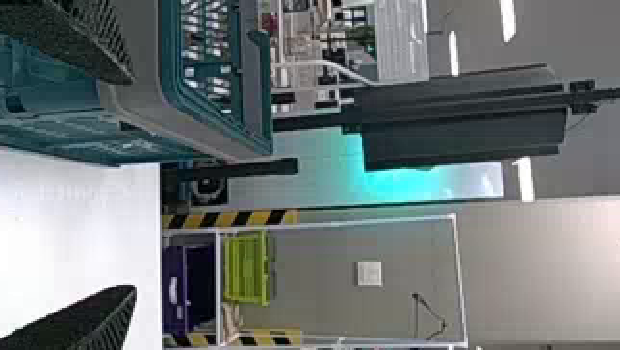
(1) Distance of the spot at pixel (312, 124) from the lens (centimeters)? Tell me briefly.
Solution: Estimated at 153 centimeters.
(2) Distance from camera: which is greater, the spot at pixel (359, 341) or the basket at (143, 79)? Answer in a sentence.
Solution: The spot at pixel (359, 341) is the more distant one.
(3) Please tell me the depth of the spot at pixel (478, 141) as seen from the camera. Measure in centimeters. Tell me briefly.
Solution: 153 centimeters or so.
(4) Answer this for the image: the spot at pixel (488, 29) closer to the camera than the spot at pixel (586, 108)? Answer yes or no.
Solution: No
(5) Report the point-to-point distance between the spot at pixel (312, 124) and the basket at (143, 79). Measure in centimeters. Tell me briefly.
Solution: Around 126 centimeters.
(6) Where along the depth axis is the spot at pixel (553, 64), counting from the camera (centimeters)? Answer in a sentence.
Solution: The depth is 328 centimeters.
